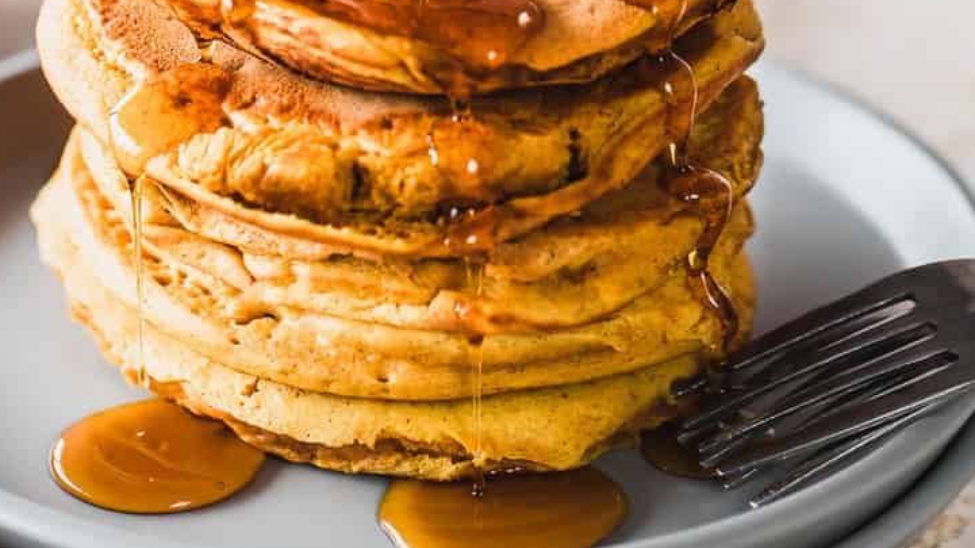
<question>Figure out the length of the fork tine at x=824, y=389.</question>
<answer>0.046 m</answer>
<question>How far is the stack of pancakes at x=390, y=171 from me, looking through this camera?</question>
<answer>0.555 m</answer>
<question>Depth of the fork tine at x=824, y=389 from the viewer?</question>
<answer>0.581 m</answer>
